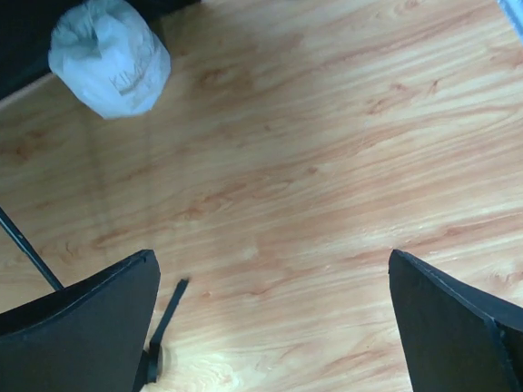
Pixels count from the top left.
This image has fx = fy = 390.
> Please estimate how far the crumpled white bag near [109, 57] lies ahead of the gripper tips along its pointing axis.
About 34.9cm, forward only.
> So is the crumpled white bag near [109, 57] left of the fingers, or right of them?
left
